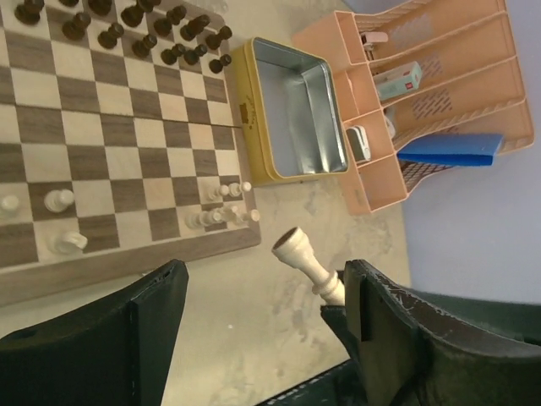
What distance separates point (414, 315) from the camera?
0.287ft

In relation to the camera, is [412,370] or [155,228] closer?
[412,370]

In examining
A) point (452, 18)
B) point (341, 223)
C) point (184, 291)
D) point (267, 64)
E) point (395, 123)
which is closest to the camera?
point (184, 291)

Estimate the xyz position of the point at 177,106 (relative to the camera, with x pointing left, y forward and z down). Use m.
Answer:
(0.097, 0.385, -0.101)

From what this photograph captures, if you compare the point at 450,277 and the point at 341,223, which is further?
the point at 450,277

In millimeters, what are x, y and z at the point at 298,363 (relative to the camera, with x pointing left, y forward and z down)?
(-39, 497, 221)

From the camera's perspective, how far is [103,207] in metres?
0.31

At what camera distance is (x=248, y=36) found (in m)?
0.52

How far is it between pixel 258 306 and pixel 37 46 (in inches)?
13.62

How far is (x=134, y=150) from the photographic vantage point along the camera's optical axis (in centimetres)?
34.2

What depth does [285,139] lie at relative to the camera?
54.6cm

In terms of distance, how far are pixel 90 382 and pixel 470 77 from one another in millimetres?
842

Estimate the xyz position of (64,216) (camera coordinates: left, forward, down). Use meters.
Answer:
(0.161, 0.291, 0.010)

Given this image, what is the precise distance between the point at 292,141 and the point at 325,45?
0.535 feet

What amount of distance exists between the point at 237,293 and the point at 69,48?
299mm

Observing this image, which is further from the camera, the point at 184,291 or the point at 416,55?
the point at 416,55

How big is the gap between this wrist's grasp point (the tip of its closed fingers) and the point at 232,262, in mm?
298

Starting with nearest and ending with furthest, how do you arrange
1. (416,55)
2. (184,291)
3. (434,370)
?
(434,370), (184,291), (416,55)

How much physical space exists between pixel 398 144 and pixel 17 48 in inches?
23.62

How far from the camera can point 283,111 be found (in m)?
0.56

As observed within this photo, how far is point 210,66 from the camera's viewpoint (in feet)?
1.39

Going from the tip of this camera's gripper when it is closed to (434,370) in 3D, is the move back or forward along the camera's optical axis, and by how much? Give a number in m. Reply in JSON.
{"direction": "back", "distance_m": 0.083}

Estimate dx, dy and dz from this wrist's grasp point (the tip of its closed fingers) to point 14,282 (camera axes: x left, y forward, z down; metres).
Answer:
(0.179, 0.113, 0.029)

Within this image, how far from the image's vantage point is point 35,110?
28.7 cm

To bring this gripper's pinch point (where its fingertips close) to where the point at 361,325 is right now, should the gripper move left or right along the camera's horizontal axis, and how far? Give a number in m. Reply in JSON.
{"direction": "right", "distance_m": 0.032}

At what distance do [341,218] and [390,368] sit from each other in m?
0.55

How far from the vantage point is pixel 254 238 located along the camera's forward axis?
43.8cm
